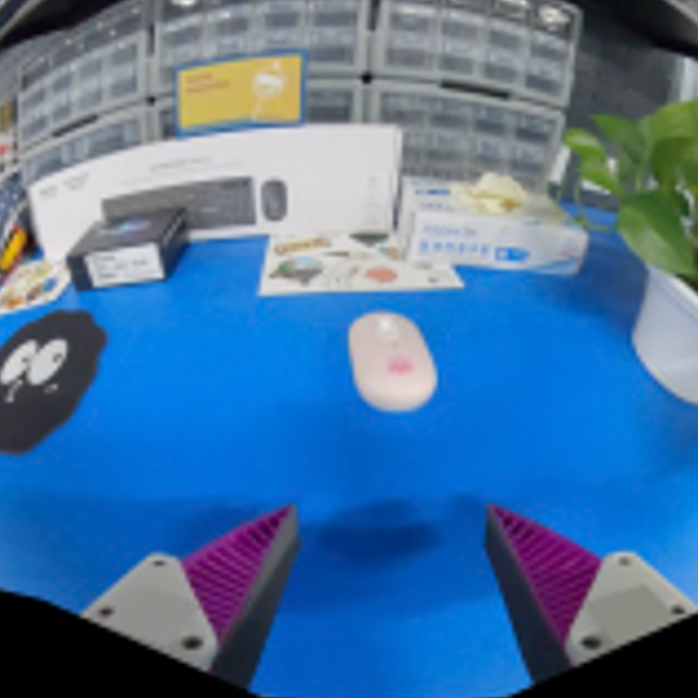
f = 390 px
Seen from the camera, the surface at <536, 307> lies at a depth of 37.1 centimetres.
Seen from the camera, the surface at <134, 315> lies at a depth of 35.3 centimetres.
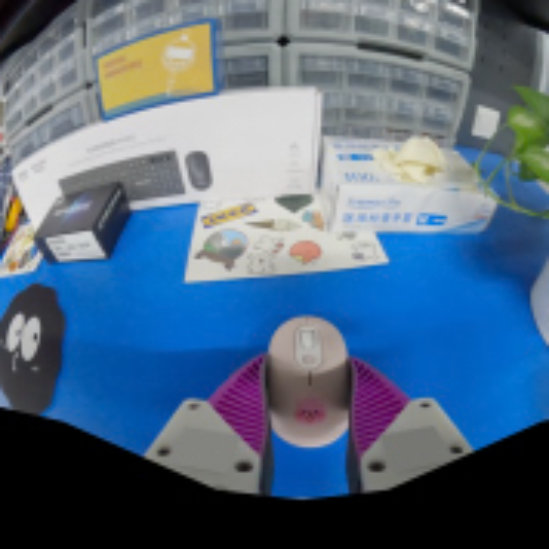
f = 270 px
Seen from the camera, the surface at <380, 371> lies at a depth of 19.9 centimetres.
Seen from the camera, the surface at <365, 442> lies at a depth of 7.8 centimetres.
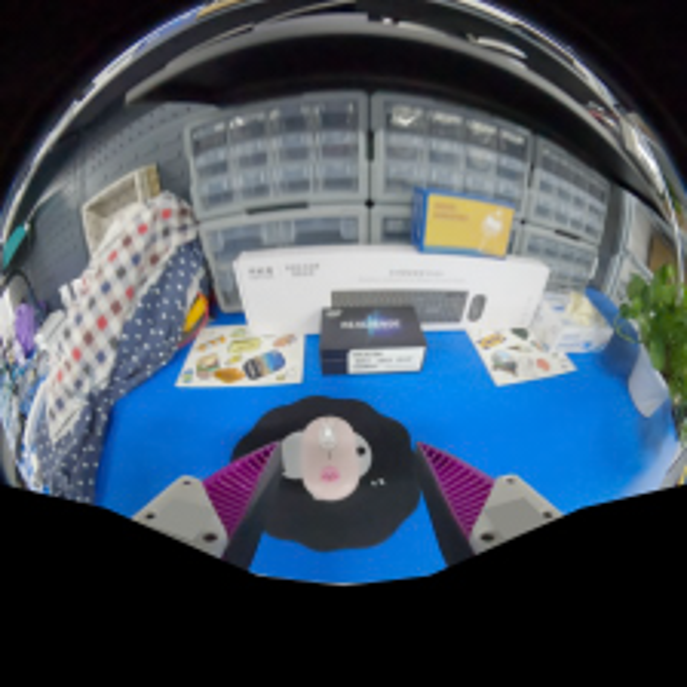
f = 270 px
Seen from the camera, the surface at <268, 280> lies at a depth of 38.5 centimetres.
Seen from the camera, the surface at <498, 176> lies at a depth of 32.1 centimetres.
